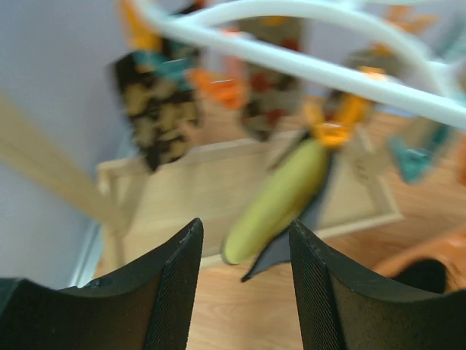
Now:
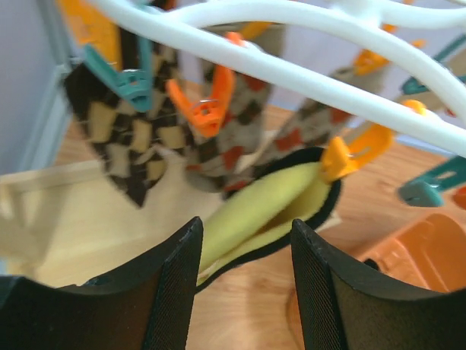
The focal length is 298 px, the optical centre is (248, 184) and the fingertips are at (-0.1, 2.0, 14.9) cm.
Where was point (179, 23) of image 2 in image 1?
[188, 23]
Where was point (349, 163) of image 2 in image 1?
[337, 134]
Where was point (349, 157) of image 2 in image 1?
[335, 128]
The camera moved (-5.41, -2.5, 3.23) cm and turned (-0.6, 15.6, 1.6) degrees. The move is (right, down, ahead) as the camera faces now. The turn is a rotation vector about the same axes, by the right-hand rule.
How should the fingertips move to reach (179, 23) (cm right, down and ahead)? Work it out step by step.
Same point in image 1: (188, 23)
Lens distortion: small
Without the rotation = (188, 23) rotated by (0.6, -15.6, -1.6) degrees = (90, 5)
Parallax in x = 90 - 179 = -89 px
Pixels from centre = 90 - 248 = -158 px
Depth = (focal length * move right - pixels from centre * move ahead) / parallax = (298 * (-5.41) - (-158) * 3.23) / (-89) = (-1612.18 - (-510.34)) / (-89) = -1101.84 / (-89) = 12.4 cm
Right of the camera = (x - centre x) * depth / focal length = (179 - 248) * 12.4 / 298 = -2.9 cm
Down from the camera = (y - centre y) * depth / focal length = (23 - 184) * 12.4 / 298 = -6.7 cm
Offset = (right, down, depth) - fingertips = (-2.9, -6.7, 12.4) - (-0.1, 2.0, 14.9) = (-2.8, -8.7, -2.5) cm
Between the fingers? no
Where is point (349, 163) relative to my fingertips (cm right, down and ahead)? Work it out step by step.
Same point in image 1: (337, 134)
Lens distortion: small
Without the rotation = (337, 134) rotated by (0.6, -15.6, -1.6) degrees = (252, 132)
Parallax in x = 252 - 349 = -97 px
Pixels from centre = 252 - 248 = 4 px
Depth = (focal length * move right - pixels from centre * move ahead) / parallax = (298 * (-5.41) - 4 * 3.23) / (-97) = (-1612.18 - 12.92) / (-97) = -1625.1 / (-97) = 16.8 cm
Right of the camera = (x - centre x) * depth / focal length = (349 - 248) * 16.8 / 298 = 5.7 cm
Down from the camera = (y - centre y) * depth / focal length = (163 - 184) * 16.8 / 298 = -1.2 cm
Offset = (right, down, depth) - fingertips = (5.7, -1.2, 16.8) - (-0.1, 2.0, 14.9) = (5.8, -3.2, 1.9) cm
Between the fingers? no
